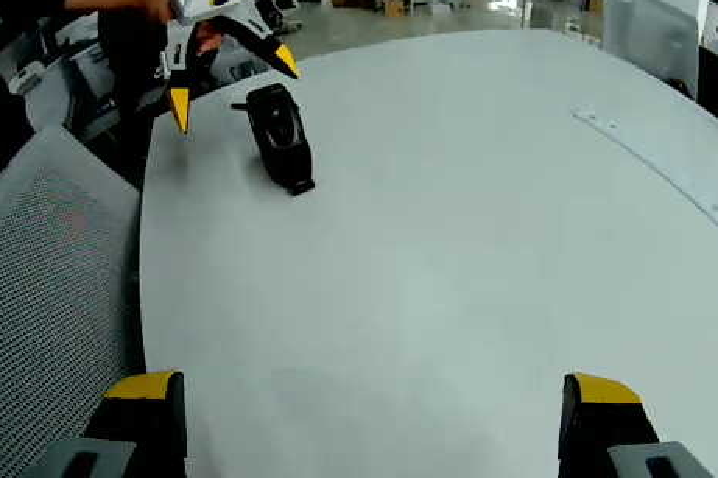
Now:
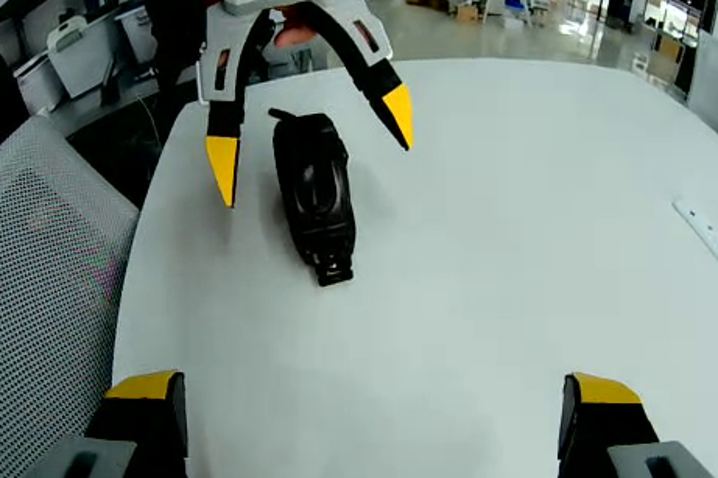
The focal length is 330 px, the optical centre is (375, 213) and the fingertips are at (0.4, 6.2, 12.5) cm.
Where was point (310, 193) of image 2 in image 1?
[278, 129]
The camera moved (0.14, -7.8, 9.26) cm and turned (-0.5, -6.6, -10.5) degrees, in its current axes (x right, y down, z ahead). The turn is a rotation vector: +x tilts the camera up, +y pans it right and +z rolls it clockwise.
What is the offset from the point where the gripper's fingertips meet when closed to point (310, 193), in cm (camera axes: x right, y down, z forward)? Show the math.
Same point in image 1: (278, 129)
Lens distortion: too large to triangulate
Depth by eye ≈ 20.1 cm
Right of the camera = (x - centre x) * depth / focal length = (310 - 375) * 20.1 / 330 = -4.0 cm
Down from the camera = (y - centre y) * depth / focal length = (193 - 213) * 20.1 / 330 = -1.2 cm
From the fingertips = (right, down, depth) - fingertips = (-4.0, -1.2, 20.1) - (0.4, 6.2, 12.5) = (-4.4, -7.4, 7.6) cm
Between the fingers? no
